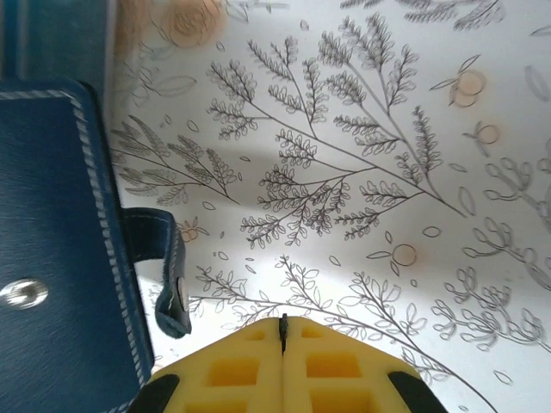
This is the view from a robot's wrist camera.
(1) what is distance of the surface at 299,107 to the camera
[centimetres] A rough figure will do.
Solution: about 14cm
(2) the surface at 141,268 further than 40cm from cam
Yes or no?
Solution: no
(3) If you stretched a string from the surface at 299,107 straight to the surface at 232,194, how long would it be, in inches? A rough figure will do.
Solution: about 2in
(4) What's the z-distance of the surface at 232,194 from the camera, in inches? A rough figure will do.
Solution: about 6in
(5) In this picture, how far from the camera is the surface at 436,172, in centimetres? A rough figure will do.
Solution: about 13cm
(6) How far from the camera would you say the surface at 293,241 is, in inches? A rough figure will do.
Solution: about 6in
